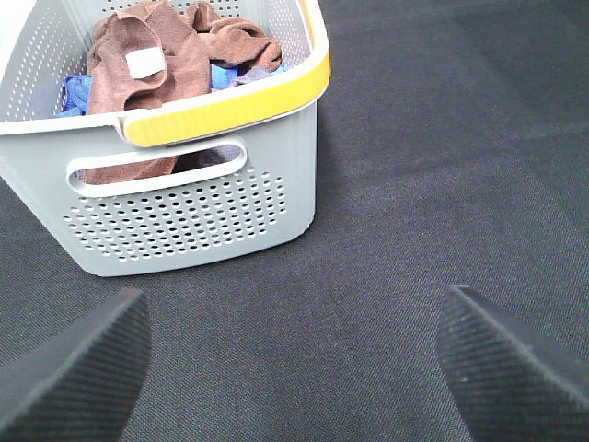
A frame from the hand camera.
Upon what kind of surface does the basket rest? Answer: A dark fabric surface
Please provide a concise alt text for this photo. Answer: A perforated basket containing brown and blue cloths stands before the two dark fingers of a gripper.
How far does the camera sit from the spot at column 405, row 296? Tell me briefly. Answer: Roughly 40cm.
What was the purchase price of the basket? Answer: The price of the basket cannot be determined from the photo.
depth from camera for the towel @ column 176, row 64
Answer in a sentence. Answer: It's 53cm away.
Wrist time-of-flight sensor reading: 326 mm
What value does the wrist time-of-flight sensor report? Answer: The wrist time-of-flight sensor reports 326 mm.
